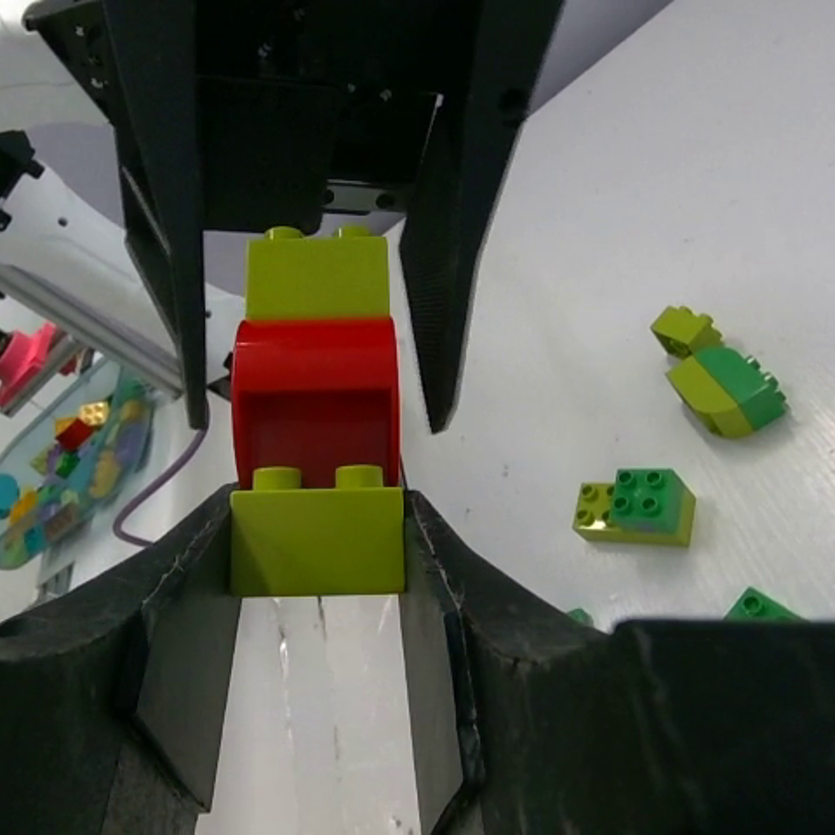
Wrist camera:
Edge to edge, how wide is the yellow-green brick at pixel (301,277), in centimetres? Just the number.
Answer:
1.8
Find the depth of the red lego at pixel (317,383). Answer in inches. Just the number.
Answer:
5.2
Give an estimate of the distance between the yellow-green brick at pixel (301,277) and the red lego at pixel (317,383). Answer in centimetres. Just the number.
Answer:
2.8
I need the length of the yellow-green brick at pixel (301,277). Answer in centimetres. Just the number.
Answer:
3.0
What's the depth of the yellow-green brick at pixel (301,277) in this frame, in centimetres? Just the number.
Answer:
14.8
